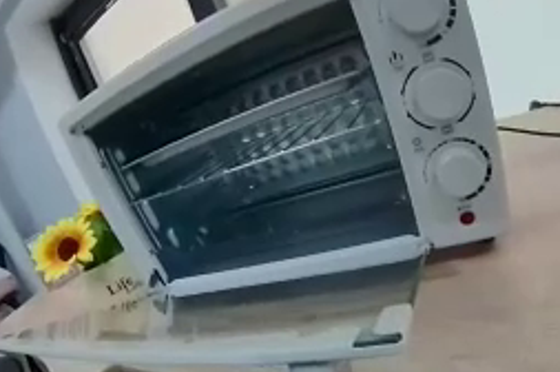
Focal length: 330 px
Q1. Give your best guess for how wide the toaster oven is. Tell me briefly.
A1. The span of the toaster oven from edge to edge is 25.1 centimetres.

